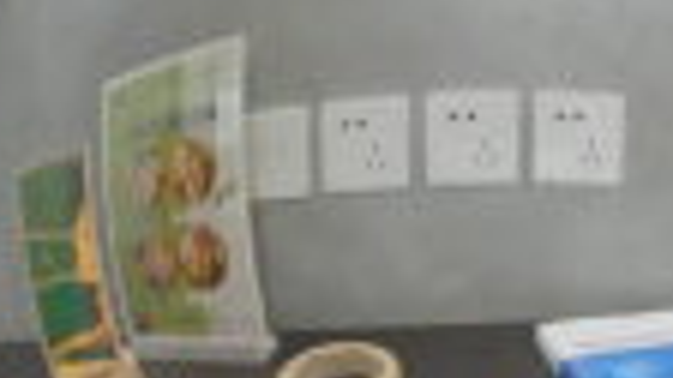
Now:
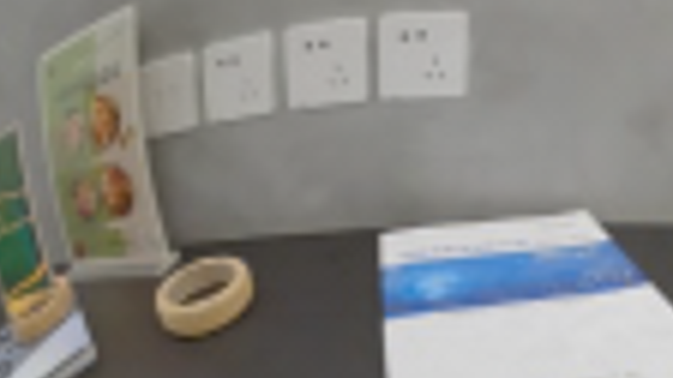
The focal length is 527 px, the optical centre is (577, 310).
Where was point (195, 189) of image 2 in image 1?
[300, 266]
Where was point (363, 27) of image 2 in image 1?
[514, 102]
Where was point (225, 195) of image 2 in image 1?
[339, 276]
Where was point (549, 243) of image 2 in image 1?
out of view
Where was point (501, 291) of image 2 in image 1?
out of view
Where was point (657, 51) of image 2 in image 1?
out of view
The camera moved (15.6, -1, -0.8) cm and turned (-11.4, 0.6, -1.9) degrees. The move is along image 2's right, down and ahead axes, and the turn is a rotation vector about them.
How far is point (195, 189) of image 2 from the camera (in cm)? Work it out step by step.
Same point in image 1: (300, 266)
Lens distortion: too large to triangulate
Estimated depth ≈ 48.2 cm
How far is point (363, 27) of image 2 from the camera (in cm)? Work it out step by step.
Same point in image 1: (514, 102)
Lens distortion: too large to triangulate
Estimated depth ≈ 43.4 cm
